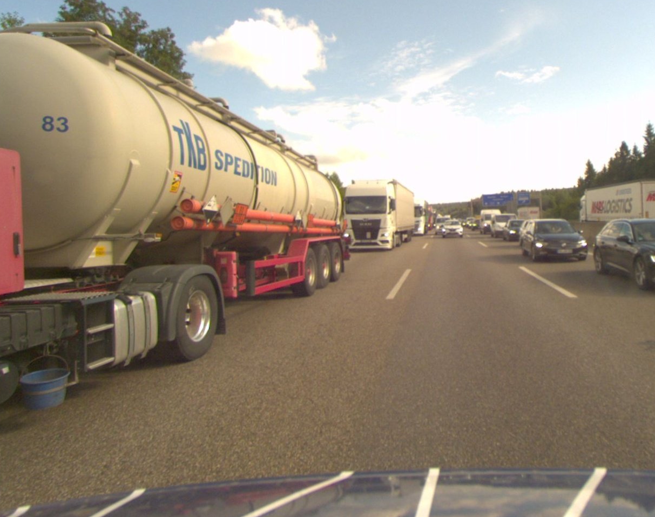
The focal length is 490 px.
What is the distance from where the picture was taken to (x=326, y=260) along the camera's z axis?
12353 mm

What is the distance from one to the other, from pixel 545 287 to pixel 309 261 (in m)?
5.48

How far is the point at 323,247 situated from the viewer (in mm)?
13041

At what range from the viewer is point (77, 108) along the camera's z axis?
4.99m

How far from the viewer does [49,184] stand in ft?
16.4

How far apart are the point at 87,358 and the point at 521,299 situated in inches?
301

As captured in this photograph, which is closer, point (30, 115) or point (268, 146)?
point (30, 115)

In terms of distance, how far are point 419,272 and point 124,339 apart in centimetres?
1155

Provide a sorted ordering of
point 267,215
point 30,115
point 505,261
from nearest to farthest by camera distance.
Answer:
point 30,115, point 267,215, point 505,261

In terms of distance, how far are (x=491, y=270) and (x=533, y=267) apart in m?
1.56

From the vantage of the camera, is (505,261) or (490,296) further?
(505,261)

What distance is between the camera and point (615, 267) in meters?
10.4

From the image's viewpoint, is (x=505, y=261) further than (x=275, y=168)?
Yes

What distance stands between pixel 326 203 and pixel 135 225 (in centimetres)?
761

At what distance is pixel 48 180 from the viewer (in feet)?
16.3

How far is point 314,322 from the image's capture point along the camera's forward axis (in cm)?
887

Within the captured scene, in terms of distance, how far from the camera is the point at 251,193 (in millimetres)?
8290

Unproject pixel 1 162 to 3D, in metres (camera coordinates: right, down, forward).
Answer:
(-2.68, -0.85, 4.91)

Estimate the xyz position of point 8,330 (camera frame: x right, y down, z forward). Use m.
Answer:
(-2.35, 0.53, 4.50)

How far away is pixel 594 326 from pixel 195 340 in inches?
217

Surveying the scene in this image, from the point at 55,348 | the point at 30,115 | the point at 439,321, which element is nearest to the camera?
the point at 55,348

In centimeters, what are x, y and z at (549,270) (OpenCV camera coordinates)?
(687, 41, 1400)

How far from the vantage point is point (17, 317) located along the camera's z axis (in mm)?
5077
